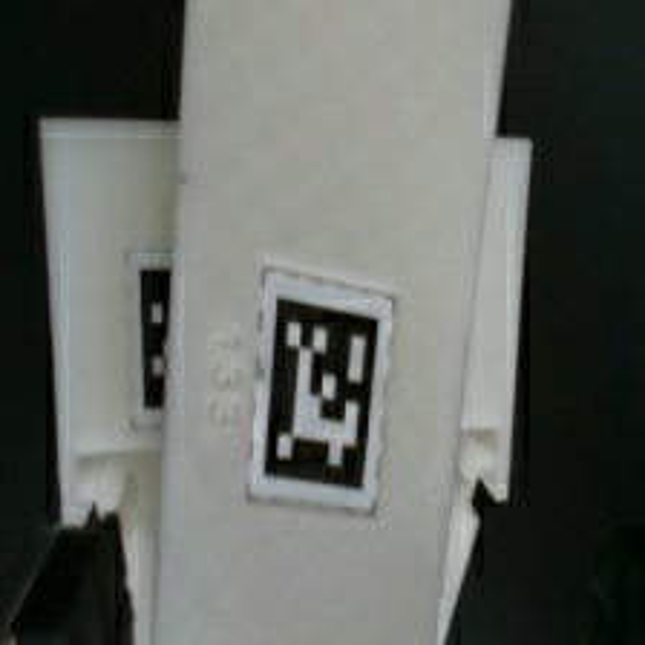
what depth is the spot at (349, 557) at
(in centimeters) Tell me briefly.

The distance between the lens and the spot at (349, 557) is 9.2 cm.

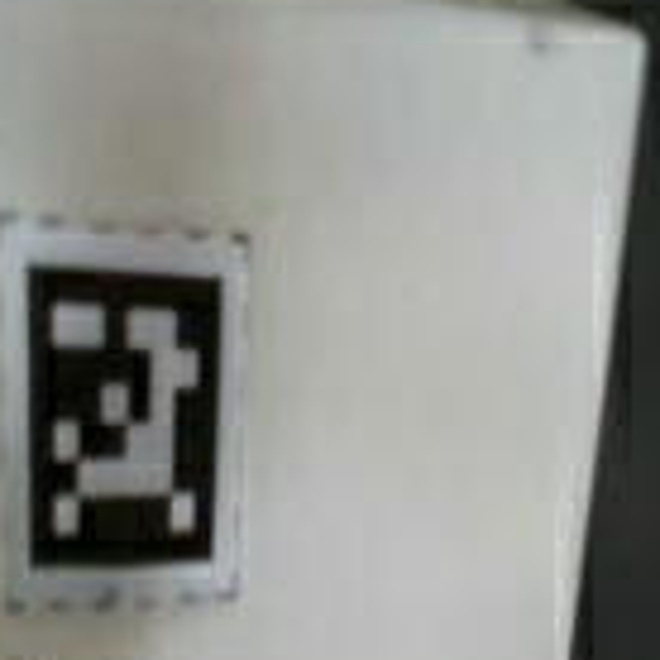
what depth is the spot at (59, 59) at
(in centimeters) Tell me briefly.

The distance between the lens and the spot at (59, 59) is 7.5 cm.

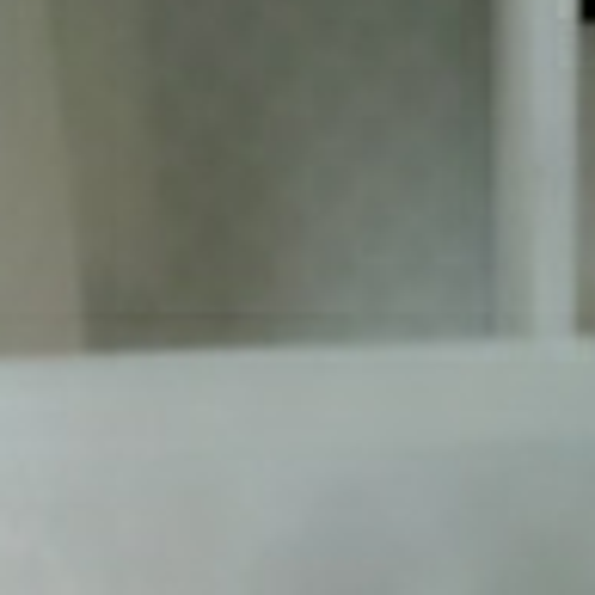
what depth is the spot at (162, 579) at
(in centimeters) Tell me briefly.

The distance between the lens and the spot at (162, 579) is 7.2 cm.

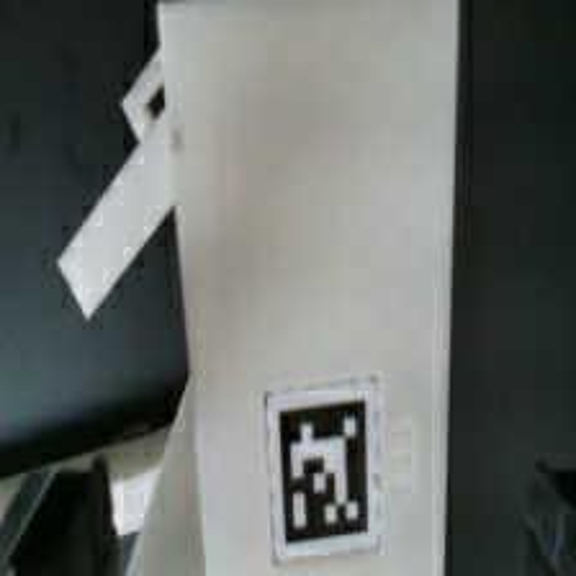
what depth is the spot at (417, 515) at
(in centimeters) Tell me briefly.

The distance between the lens and the spot at (417, 515) is 9.8 cm.

